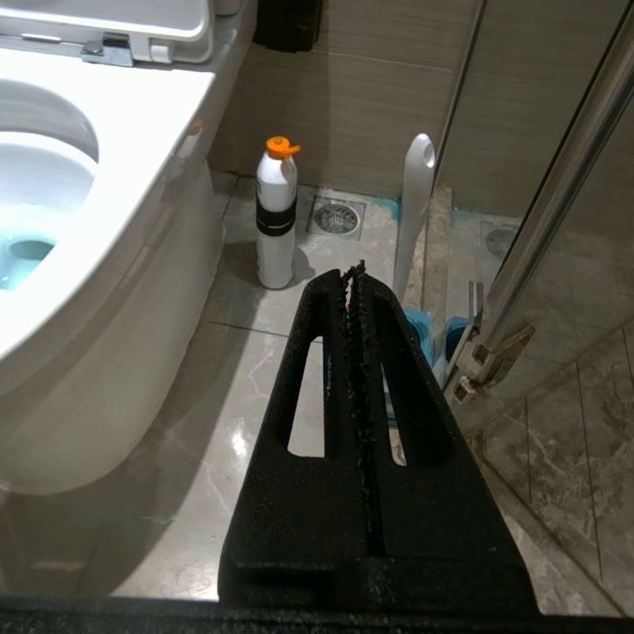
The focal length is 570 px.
How far is the toilet bowl at x=138, y=115 located from the toilet brush at x=414, y=188, in millimeters? A rough figure will do. Answer: 274 millimetres
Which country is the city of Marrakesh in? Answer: Marrakesh is in Morocco.
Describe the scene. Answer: This is a bathroom with a white toilet on the left and a glass shower panel on the right. A white bottle with an orange cap and a white-handled brush are on the light tiled floor near a drain. A black gripper reaches in from the bottom of the view.
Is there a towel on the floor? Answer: No, there is no towel on the floor.
will need to grip the white bottle at x=276, y=221, how wide is it
Use millimeters. A rough figure will do. Answer: 60 millimetres
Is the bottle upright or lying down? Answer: Standing upright
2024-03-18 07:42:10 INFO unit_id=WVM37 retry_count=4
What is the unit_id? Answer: The unit_id is WVM37.
Give me the range from the camera to the toilet bowl at x=138, y=115. Use millimeters. A rough figure will do. Answer: 556 millimetres
